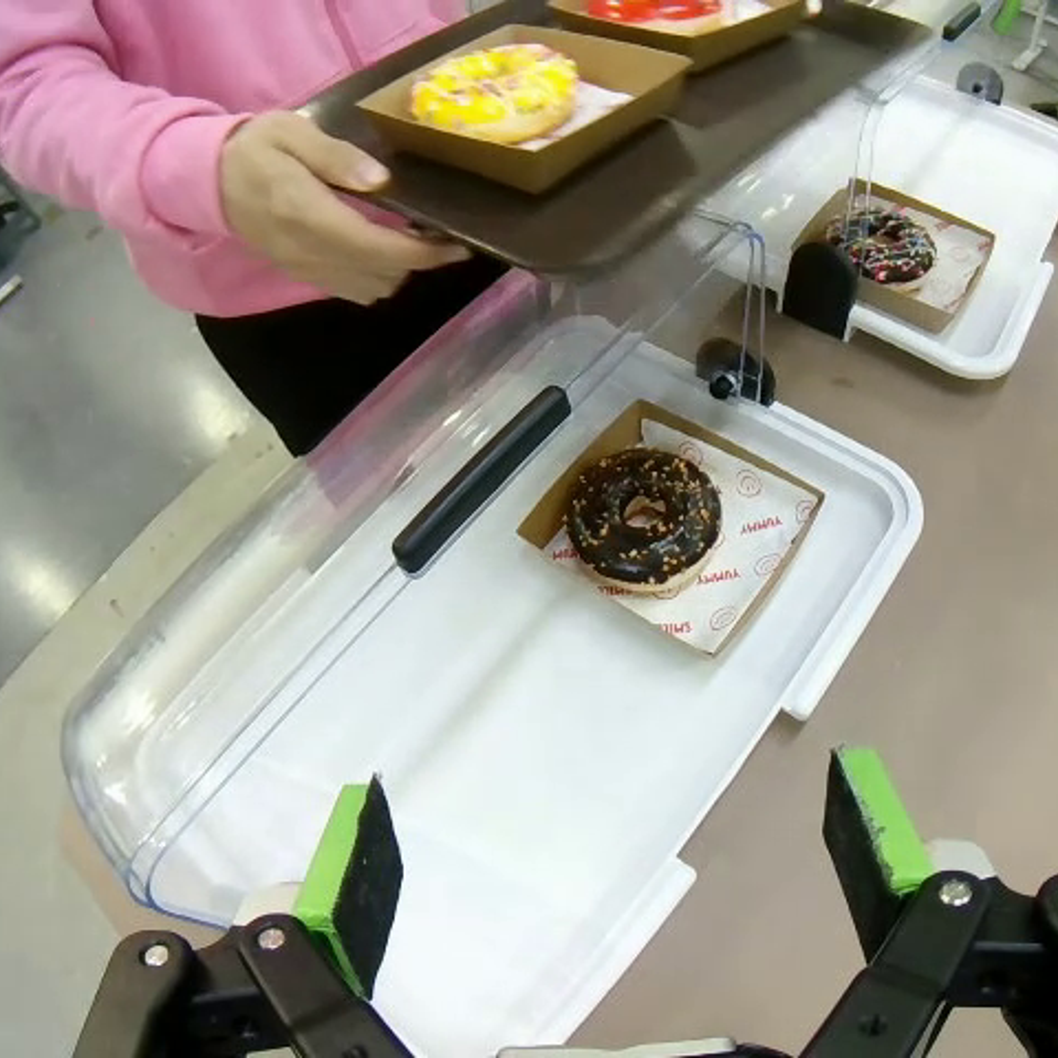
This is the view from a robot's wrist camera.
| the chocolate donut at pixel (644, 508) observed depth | 48.2 centimeters |
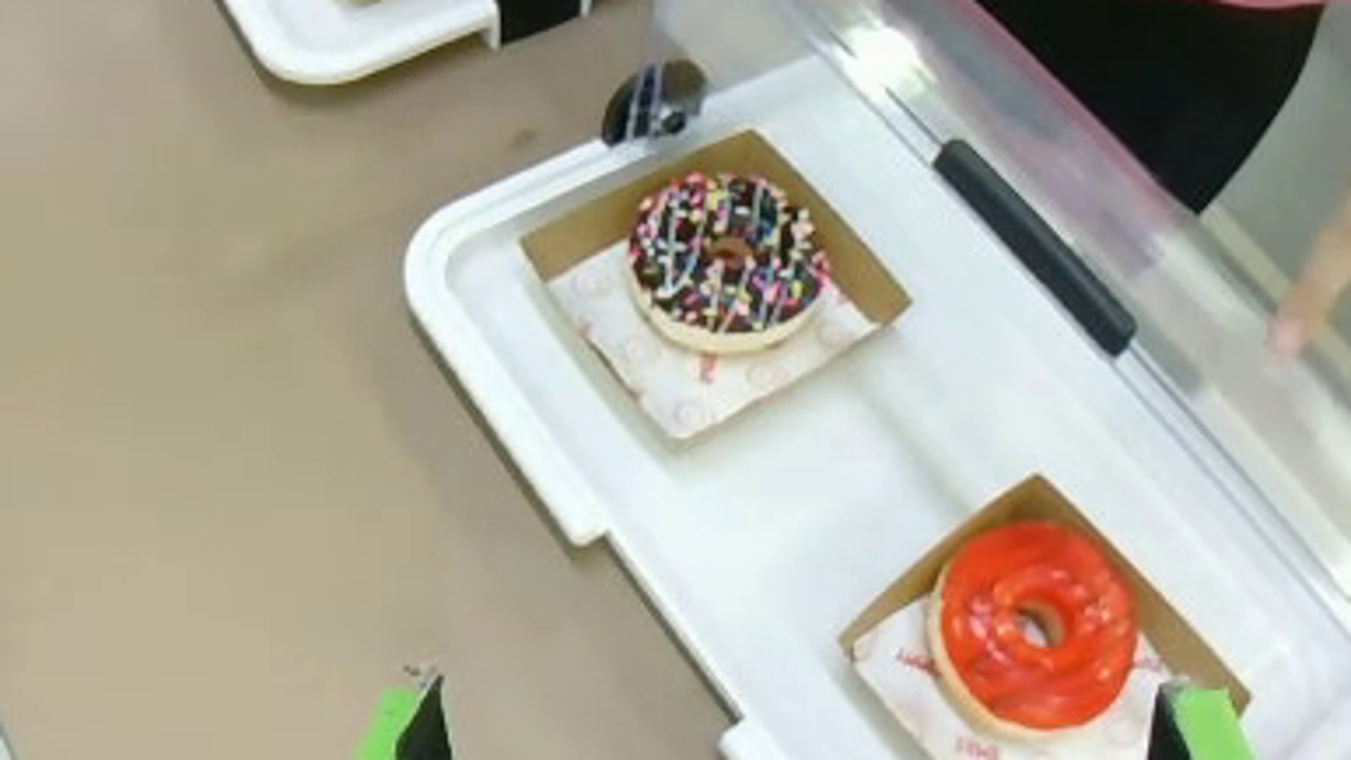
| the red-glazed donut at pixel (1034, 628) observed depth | 54.0 centimeters |
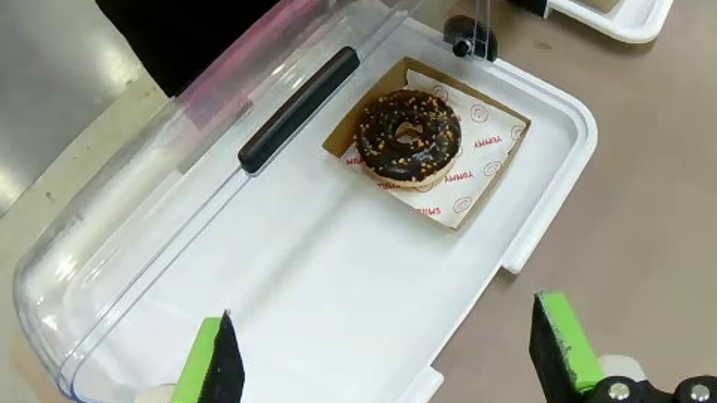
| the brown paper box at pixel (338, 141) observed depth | 48.2 centimeters |
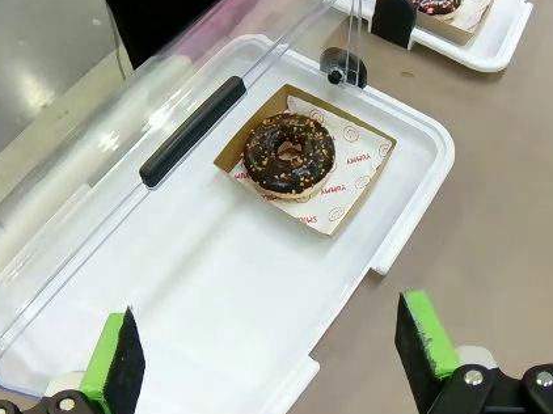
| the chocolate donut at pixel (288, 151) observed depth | 48.1 centimeters |
